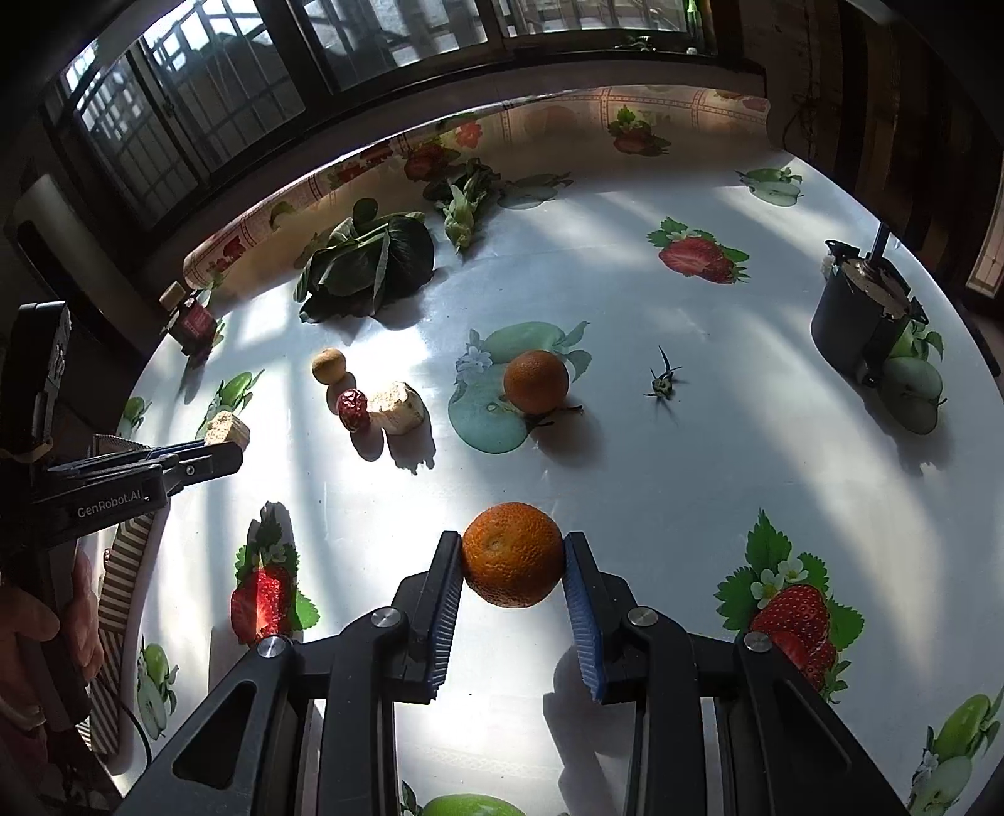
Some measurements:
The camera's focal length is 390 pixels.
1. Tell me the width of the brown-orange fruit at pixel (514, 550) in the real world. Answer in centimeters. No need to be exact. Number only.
3
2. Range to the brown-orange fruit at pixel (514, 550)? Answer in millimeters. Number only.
107
